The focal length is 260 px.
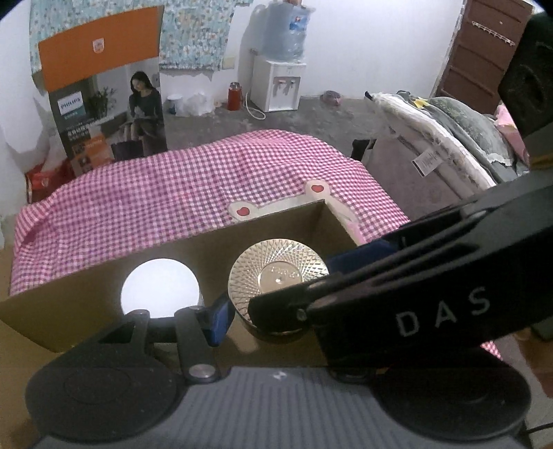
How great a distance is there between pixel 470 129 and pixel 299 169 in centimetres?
59.8

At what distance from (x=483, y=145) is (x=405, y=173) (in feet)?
0.918

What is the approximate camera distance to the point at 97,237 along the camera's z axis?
274mm

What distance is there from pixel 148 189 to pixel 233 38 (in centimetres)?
153.5

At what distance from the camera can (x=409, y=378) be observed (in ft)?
0.175

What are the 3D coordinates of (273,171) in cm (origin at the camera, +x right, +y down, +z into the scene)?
(-0.9, -9.9, 39.0)

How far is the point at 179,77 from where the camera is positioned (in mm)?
1342

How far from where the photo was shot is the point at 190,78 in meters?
1.382

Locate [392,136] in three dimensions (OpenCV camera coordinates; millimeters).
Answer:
(302, -265, 609)

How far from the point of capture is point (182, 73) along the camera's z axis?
1.330 meters

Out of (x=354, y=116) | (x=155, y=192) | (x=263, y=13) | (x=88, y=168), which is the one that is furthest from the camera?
(x=354, y=116)

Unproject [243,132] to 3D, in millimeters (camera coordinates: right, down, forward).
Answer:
(-202, -581, 1377)

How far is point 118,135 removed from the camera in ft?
2.770

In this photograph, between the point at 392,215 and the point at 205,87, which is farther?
the point at 205,87

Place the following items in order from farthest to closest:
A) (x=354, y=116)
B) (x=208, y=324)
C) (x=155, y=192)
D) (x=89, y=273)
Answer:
(x=354, y=116), (x=155, y=192), (x=89, y=273), (x=208, y=324)

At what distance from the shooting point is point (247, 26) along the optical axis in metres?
1.252

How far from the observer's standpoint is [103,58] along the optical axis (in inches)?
22.79

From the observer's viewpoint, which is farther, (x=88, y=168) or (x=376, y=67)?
(x=376, y=67)

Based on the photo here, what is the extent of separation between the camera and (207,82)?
145.8cm

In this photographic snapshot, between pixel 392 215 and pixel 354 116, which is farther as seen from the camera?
pixel 354 116

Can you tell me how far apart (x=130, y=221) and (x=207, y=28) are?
1.529 metres

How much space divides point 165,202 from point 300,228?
20.9cm

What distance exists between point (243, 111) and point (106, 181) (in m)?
1.429
